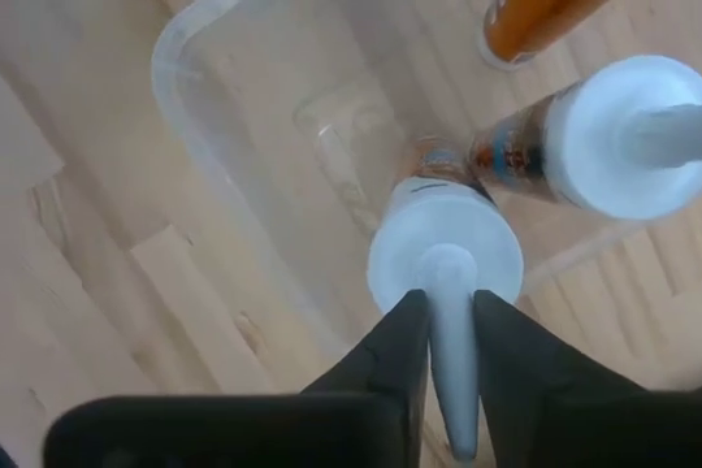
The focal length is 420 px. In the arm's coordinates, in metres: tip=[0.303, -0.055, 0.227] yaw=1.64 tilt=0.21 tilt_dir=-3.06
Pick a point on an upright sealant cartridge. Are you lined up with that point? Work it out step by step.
Upright sealant cartridge: pixel (443, 264)
Going straight down, the gripper lands at: (451, 306)
Gap right in the image ≈ -0.001 m
Gap up in the image ≈ 0.010 m
Image right, in the arm's axes = (cos(yaw), sin(yaw)) = (cos(1.64), sin(1.64)) = (-0.069, 0.998)
Image up, in the arm's axes = (-sin(yaw), cos(yaw)) = (-0.998, -0.069)
Move = gap right * image right + gap up * image up = -0.001 * (-0.069, 0.998) + 0.010 * (-0.998, -0.069) = (-0.010, -0.002) m
Goal = tip + move = (0.303, -0.055) + (-0.010, -0.002) = (0.293, -0.057) m
Distance to move = sqrt((-0.010)^2 + (-0.002)^2) = 0.010 m
Lined up (within 0.02 m)? 0.010 < 0.02, so yes
